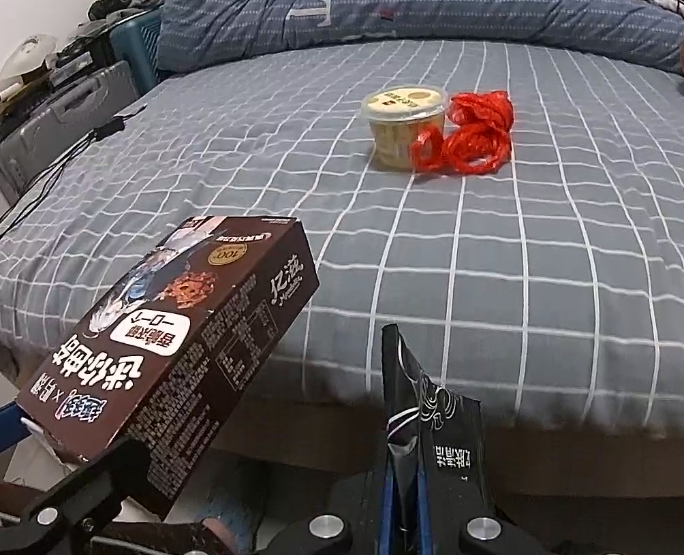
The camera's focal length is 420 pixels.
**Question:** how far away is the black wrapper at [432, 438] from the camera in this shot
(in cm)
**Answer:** 10.1 centimeters

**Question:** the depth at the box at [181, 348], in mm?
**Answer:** 146 millimeters

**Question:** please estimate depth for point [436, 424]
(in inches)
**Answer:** 4.2 inches

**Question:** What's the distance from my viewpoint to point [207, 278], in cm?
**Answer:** 17.9 centimeters

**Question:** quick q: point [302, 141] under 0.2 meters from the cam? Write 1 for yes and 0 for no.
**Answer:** 0

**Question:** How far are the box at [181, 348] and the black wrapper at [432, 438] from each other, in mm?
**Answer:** 96 millimeters

